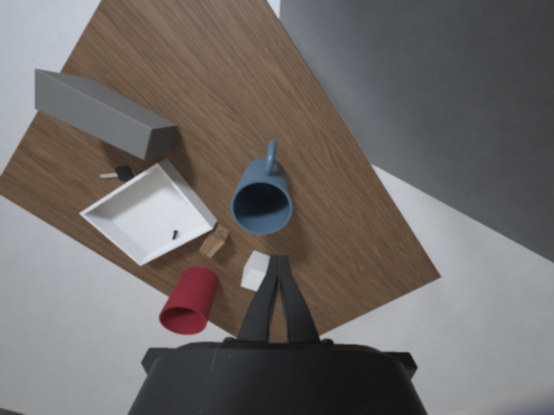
In the wrist image, what vertical offset does the block seen at 254,271 have from the end effector's pointing axis (mm)? Leave out the unit. Use signs: + is down.
Answer:
173
How far forward until the jaws are level with the block seen at 254,271 (mm)? Leave out the unit.
Answer:
172
What lateral offset separates the block seen at 102,113 from the gripper's fingertips (mm)? Leave out the unit. Use signs: + is right.
Answer:
-206
How should the TCP move, along its own three axes, to reach the mug seen at 193,296 (mm)? Leave out the unit. Count right and down and forward as positive.
Answer:
-159, 215, 148
